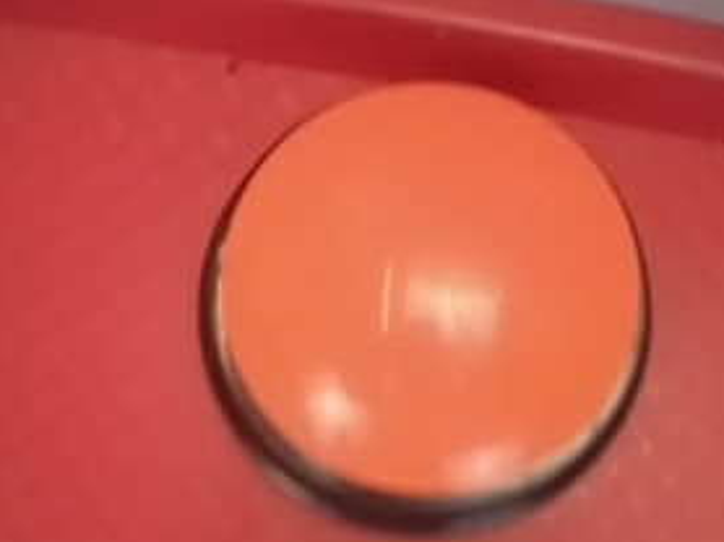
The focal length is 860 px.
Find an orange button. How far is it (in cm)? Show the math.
Location: (431, 308)
Edge pixels: (394, 86), (458, 514)
Size in the image = sqrt((458 - 394)^2 + (514 - 86)^2) = 433 px
True size ≈ 7.3 cm
Depth = focal length * true size / size in the image = 860 * 7.3 / 433 = 14.5 cm
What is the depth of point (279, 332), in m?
0.140
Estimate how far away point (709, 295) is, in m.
0.178
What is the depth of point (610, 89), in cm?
17.6
